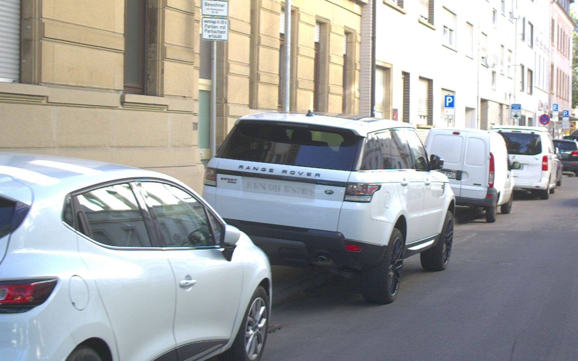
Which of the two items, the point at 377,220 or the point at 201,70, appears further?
the point at 201,70

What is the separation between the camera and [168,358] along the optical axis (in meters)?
5.99

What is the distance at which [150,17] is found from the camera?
14.0m

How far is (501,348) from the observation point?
8465 mm

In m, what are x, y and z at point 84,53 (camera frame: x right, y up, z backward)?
(-2.27, 1.40, -11.92)

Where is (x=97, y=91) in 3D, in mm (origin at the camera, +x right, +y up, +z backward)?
(-2182, 1003, -12245)

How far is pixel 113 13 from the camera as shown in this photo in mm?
12530

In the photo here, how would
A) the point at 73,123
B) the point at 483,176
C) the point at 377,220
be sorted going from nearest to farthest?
1. the point at 377,220
2. the point at 73,123
3. the point at 483,176

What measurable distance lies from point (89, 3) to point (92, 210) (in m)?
6.75

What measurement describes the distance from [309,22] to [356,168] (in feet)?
40.1

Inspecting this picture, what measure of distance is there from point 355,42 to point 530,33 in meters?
36.5

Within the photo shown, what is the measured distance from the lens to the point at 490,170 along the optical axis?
67.7 ft

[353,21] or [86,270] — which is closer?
[86,270]

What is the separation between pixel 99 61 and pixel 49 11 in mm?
1206

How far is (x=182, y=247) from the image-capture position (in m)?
6.44

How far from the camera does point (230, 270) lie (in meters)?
6.78

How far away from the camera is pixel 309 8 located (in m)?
21.7

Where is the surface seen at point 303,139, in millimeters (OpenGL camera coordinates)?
(141, 393, -10278)

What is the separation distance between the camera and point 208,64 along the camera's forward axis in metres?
15.9

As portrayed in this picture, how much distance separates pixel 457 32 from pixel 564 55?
43204 mm

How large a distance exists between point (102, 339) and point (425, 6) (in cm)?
2729

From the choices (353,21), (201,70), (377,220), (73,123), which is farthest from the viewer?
(353,21)

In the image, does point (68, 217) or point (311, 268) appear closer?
point (68, 217)
